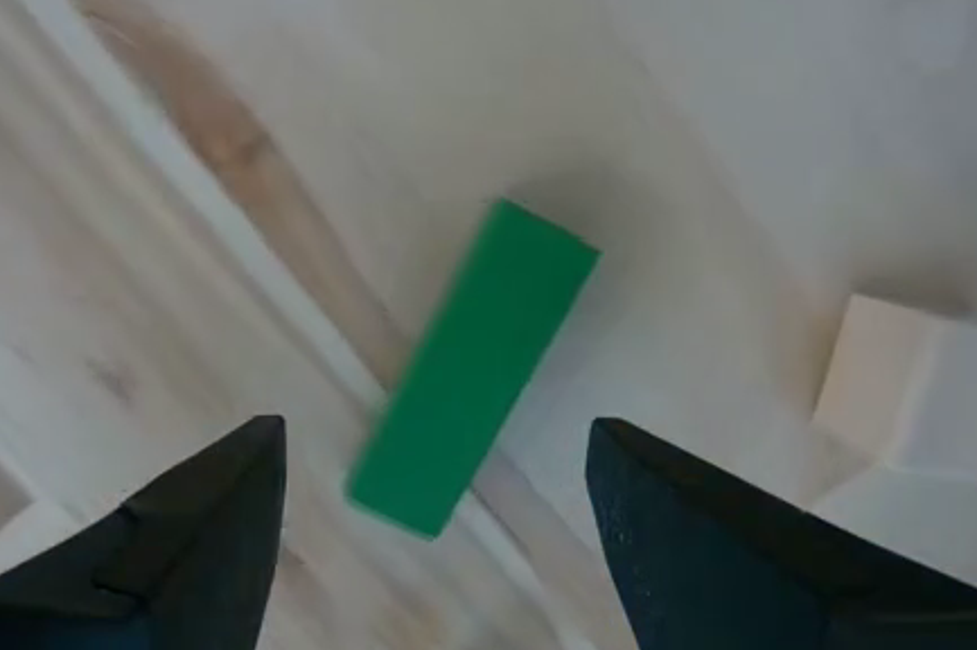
What's the horizontal offset of the pale cube seen at <933, 389> from the tool tip in this view in cm? Answer in JSON. Positive means right.
Answer:
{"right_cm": 9.9}
how much further forward from the jaw tips to the green bar block seen at <472, 364>
Use cm. Answer in JSON.
Answer:
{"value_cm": 4.7}
How far is the pale cube seen at <933, 389> beyond where the jaws currently end, along the gripper axis in cm? Answer in JSON.
Answer:
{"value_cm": 3.5}
Is the green bar block seen at <472, 364> within 2 centimetres of the gripper's line of approach? Answer in JSON.
Answer:
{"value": true}
